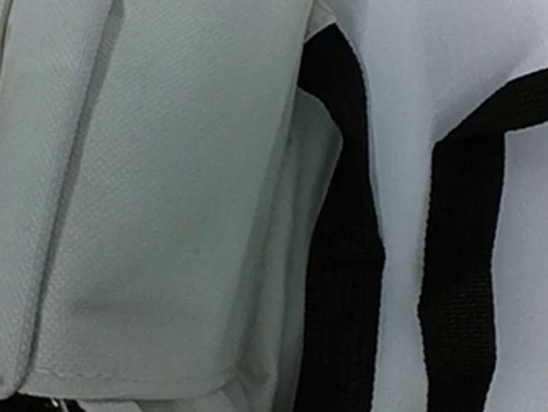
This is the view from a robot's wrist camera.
**Question:** Give the depth of the surface at column 450, row 186 relative to the camera. Give it in centimetres.
**Answer:** 18.4 cm

**Question:** Compared with the surface at column 212, row 164, is the surface at column 328, row 40 farther from the camera? Yes or no?
**Answer:** yes

**Question:** For the surface at column 486, row 17 and the surface at column 245, row 51, whose distance to the camera is larger?
**Answer:** the surface at column 486, row 17

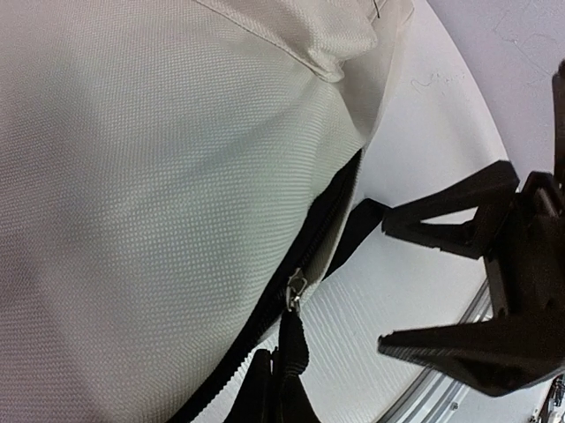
**Question:** Give the depth of the surface at column 260, row 388 relative to the camera. Give it in centimetres.
**Answer:** 6.8 cm

**Question:** Compared with the surface at column 462, row 270, is the surface at column 437, row 67 farther from the camera? Yes or no?
**Answer:** yes

**Question:** For the surface at column 478, row 401 and the surface at column 522, row 254, whose distance to the camera is larger?
**Answer:** the surface at column 478, row 401

